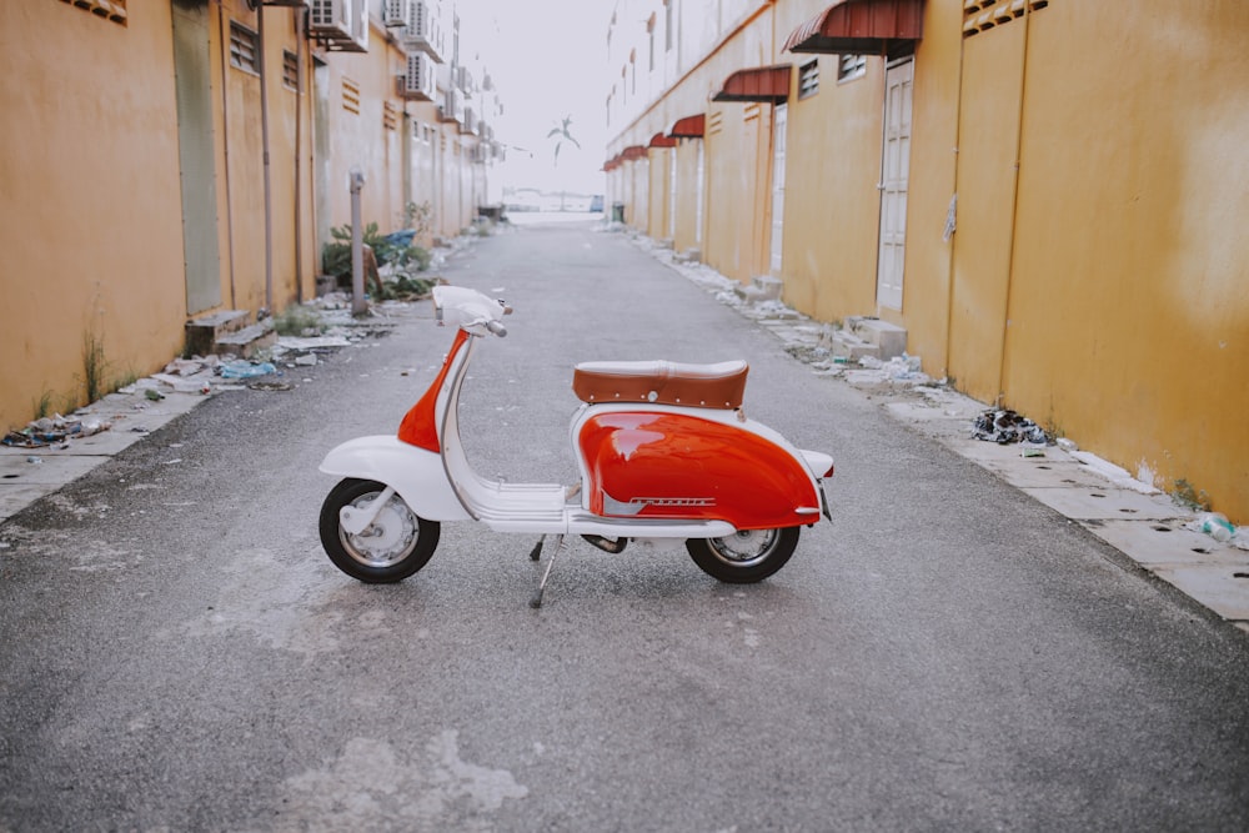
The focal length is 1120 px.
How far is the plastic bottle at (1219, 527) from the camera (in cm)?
504.3
